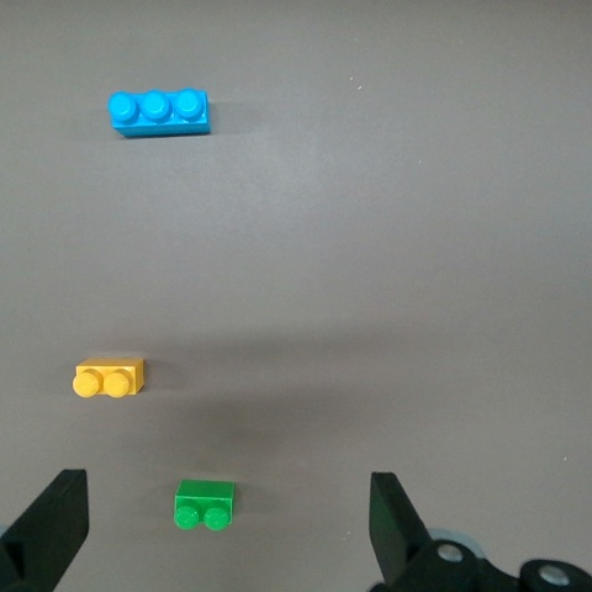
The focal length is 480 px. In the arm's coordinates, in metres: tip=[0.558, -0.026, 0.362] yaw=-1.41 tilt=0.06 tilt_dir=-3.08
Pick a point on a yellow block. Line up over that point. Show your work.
Yellow block: at (116, 376)
Spot straight below the gripper: (254, 307)
Error right in the picture ≈ -0.140 m
Error up in the picture ≈ -0.058 m
Picture right, in the arm's axes = (cos(yaw), sin(yaw)) = (cos(-1.41), sin(-1.41)) = (0.160, -0.987)
Picture up, in the arm's axes = (-sin(yaw), cos(yaw)) = (0.987, 0.160)
Move = error right × picture right + error up × picture up = -0.140 × (0.160, -0.987) + (-0.058) × (0.987, 0.160) = (-0.080, 0.129) m
Goal = tip + move = (0.558, -0.026) + (-0.080, 0.129) = (0.478, 0.103) m
Distance to move = √((-0.080)² + 0.129²) = 0.152 m
Lined up before moving (within 0.02 m)? 0.152 ≥ 0.02, so no
